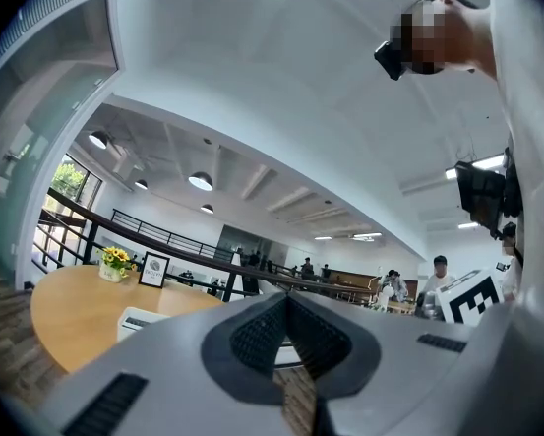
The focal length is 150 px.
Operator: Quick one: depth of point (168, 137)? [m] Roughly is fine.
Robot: 3.33m
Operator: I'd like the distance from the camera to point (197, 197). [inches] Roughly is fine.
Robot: 229in
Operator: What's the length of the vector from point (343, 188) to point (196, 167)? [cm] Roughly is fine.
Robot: 483cm
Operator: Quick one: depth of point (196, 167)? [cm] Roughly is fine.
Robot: 477cm
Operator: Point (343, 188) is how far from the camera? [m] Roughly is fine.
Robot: 1.82m
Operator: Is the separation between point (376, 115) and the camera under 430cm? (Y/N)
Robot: Y
